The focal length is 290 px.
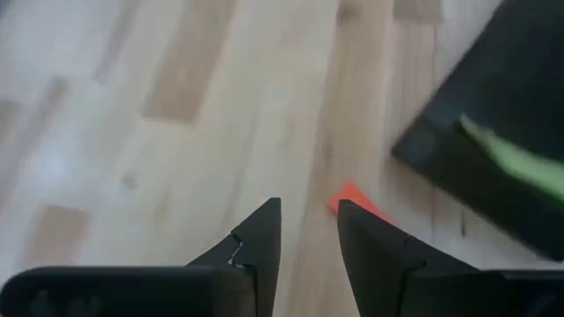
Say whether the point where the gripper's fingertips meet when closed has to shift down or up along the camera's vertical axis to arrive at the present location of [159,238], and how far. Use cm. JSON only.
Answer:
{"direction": "down", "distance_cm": 3.1}

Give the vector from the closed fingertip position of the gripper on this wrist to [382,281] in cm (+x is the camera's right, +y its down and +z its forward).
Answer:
(1.4, 1.1, -3.9)

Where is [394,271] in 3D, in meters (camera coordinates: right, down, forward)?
(0.025, 0.025, 0.063)

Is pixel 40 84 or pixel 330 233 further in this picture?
pixel 40 84

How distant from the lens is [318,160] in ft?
0.622

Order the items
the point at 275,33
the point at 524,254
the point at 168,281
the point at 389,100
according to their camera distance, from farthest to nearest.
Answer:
1. the point at 275,33
2. the point at 389,100
3. the point at 524,254
4. the point at 168,281

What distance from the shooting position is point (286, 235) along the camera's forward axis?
0.174 metres

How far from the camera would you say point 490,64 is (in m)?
0.200

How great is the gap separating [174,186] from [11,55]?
0.685ft

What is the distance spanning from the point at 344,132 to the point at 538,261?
130 mm

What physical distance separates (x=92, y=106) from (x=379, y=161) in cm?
22.1

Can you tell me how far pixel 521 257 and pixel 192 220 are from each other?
194 millimetres

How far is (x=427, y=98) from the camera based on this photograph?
7.82 inches

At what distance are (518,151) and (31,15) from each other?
41.9cm

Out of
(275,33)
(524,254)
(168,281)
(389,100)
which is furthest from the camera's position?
(275,33)

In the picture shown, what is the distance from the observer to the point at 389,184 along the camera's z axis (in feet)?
0.589

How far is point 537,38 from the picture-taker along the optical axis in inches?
8.00

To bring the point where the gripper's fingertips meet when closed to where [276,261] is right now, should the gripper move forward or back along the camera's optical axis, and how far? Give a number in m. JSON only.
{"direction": "back", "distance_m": 0.020}

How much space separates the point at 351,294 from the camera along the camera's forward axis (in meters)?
0.160

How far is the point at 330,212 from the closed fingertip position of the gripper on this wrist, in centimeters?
7.1

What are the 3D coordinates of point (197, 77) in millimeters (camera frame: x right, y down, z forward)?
(-67, -66, 224)

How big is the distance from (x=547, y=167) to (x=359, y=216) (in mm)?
161

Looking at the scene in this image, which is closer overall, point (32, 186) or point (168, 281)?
point (168, 281)

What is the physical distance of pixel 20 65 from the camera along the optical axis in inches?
9.72

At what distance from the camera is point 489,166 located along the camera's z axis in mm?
174

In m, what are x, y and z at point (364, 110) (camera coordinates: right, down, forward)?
(0.057, -0.035, 0.200)

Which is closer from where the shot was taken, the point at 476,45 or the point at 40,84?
the point at 476,45
